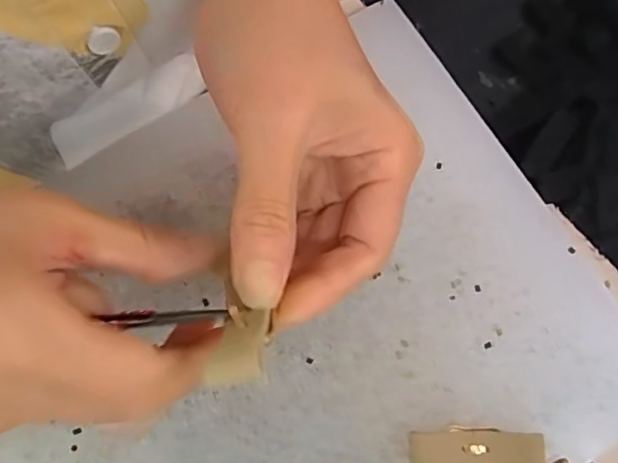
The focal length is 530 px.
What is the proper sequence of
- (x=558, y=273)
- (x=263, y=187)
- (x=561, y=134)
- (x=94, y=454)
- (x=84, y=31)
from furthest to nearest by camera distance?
(x=561, y=134) → (x=558, y=273) → (x=94, y=454) → (x=84, y=31) → (x=263, y=187)

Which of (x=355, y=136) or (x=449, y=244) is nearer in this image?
(x=355, y=136)

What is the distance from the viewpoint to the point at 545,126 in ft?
1.021

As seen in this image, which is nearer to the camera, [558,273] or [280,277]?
[280,277]

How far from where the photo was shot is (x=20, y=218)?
0.165 meters

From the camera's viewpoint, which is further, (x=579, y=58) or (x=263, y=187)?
(x=579, y=58)

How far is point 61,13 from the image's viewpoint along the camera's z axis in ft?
0.656

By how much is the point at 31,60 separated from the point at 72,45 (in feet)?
0.053

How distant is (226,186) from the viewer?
276 mm

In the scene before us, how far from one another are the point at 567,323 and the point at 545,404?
4.1cm

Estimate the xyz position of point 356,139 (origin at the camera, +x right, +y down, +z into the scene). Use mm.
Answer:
(16, -29, 173)

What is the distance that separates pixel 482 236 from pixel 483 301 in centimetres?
3.3

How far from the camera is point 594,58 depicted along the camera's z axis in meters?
0.326

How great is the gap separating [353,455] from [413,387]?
41 mm

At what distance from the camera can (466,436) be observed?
9.10 inches

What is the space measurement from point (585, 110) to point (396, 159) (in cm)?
19.3

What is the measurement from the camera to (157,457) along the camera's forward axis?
0.236 metres

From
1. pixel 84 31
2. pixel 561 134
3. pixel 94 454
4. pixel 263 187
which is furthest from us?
pixel 561 134

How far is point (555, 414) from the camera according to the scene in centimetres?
24.1

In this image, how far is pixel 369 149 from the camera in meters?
0.174

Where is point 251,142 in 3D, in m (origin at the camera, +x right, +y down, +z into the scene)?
(-0.017, -0.026, 0.161)

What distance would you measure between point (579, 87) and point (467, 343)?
0.176 metres

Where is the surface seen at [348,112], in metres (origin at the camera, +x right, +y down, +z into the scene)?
(0.013, -0.037, 0.172)
